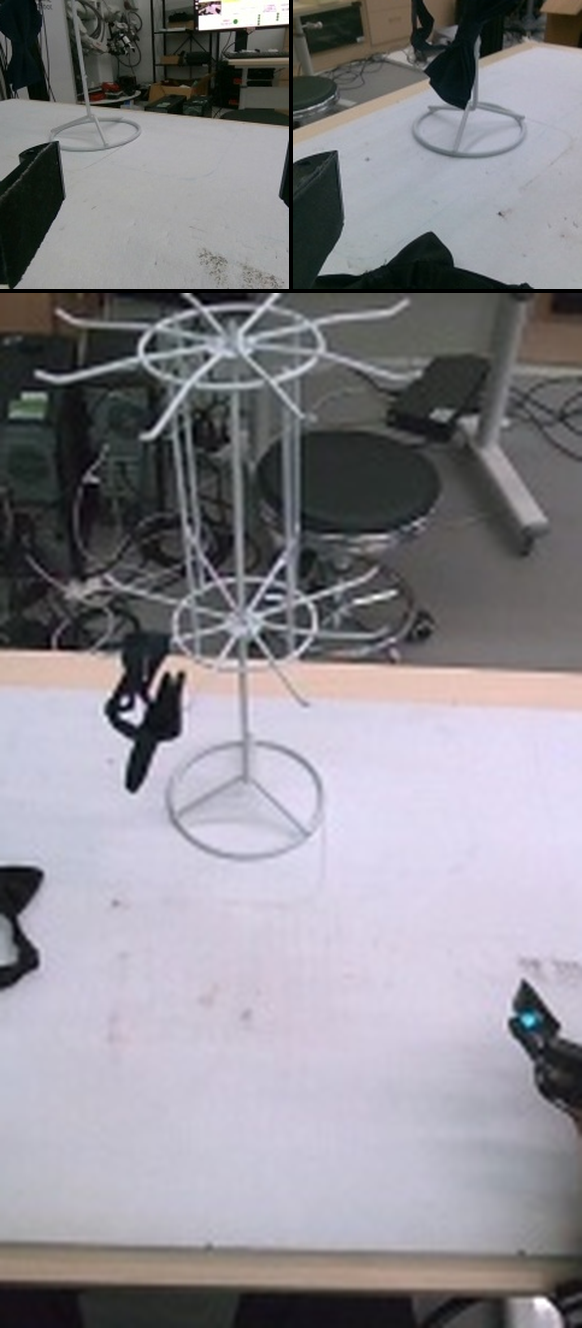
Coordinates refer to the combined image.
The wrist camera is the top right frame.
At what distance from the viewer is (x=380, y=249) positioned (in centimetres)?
23.6

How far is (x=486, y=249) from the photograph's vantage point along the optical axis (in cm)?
23.3

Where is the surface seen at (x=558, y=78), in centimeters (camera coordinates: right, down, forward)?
(20.0, -11.0, 52.9)

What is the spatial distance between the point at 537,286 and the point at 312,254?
174mm

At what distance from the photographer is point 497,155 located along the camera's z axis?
33.9 cm

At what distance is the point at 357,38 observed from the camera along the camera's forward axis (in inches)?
110.54

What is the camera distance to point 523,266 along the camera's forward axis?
0.22 metres

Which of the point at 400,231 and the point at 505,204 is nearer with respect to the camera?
the point at 400,231

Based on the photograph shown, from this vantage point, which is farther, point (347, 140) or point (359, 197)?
point (347, 140)

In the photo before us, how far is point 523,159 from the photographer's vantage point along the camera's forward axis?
0.33 m

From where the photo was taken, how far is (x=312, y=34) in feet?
8.31

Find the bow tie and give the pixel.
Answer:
[419, 278]

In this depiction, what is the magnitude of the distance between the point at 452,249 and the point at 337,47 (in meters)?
2.78

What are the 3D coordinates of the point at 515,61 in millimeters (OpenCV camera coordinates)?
(149, -157, 610)

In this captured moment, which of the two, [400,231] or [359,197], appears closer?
[400,231]

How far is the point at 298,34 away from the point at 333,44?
0.89m

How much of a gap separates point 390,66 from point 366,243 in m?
2.58

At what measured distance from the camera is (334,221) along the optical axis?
9.0 centimetres
